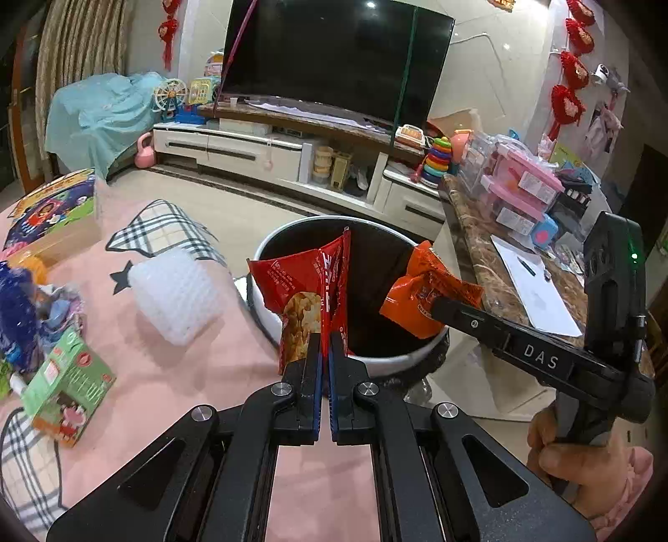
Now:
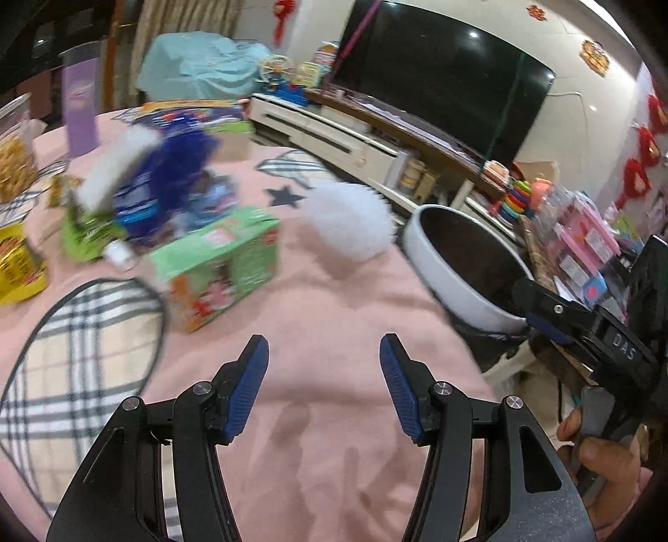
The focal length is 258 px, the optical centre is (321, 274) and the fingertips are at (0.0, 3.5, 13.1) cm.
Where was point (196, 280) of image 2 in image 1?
[49, 415]
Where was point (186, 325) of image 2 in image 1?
[65, 444]
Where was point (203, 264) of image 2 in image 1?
[45, 404]
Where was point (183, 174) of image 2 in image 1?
[20, 316]
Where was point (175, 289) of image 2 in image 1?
[38, 426]
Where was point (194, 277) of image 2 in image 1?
[46, 414]
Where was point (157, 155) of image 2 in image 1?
out of view
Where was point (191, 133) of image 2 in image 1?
[7, 282]
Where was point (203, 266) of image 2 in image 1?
[46, 405]
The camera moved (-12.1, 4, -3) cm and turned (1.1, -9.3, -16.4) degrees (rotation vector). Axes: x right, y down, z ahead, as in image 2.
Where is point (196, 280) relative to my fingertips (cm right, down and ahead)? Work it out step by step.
In image 1: (49, 415)
Lens distortion: too large to triangulate
Depth ≈ 13.4 cm
Right of the camera ≈ -7.1 cm
Down from the camera ≈ 0.3 cm
Offset = (right, down, depth) - fingertips = (-7.1, 0.3, 13.4) - (0.0, 3.5, 13.1) = (-7.1, -3.2, 0.3) cm
Between the fingers? no
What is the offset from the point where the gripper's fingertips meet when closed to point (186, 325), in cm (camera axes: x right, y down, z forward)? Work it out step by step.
In image 1: (65, 444)
Lens distortion: too large to triangulate
Depth ≈ 14.1 cm
Right of the camera ≈ -8.3 cm
Down from the camera ≈ 3.1 cm
Offset = (right, down, depth) - fingertips = (-8.3, 3.1, 14.1) - (0.0, 3.5, 13.1) = (-8.3, -0.4, 1.0) cm
Between the fingers? no
